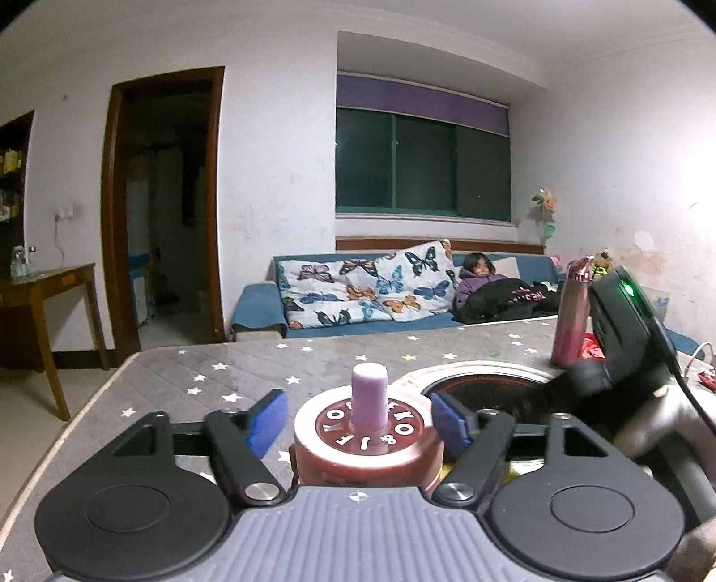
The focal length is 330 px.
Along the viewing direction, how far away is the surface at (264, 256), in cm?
212.8 centimeters
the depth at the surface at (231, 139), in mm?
1869 millimeters
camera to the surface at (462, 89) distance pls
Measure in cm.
271.4 centimeters
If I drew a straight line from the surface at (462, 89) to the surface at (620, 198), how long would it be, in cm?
190.3 centimeters
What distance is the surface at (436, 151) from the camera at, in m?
2.921 meters
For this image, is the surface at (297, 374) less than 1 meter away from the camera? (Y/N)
Y
